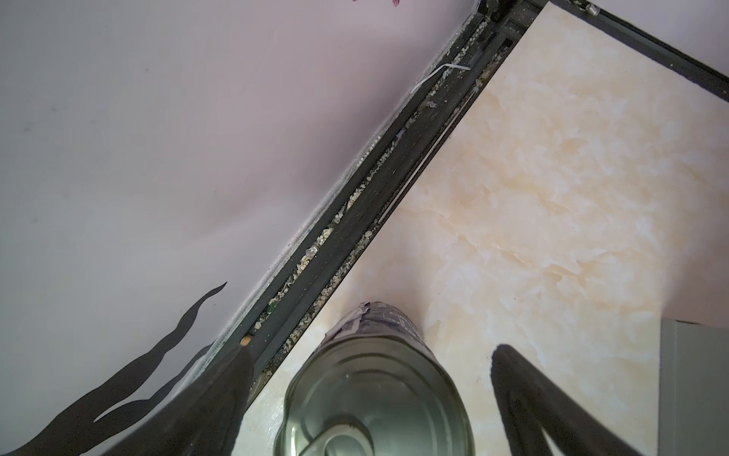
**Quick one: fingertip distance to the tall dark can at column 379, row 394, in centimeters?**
approx 1.4 centimeters

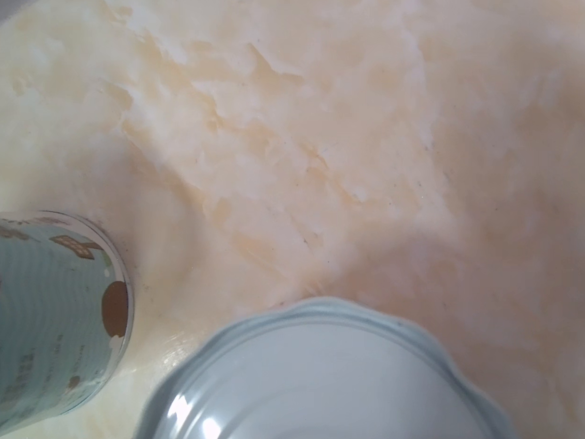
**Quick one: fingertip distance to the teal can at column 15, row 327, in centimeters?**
approx 8.1 centimeters

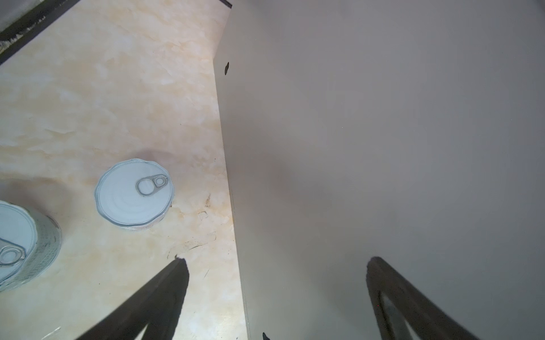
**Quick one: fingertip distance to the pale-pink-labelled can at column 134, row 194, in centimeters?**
approx 20.1 centimeters

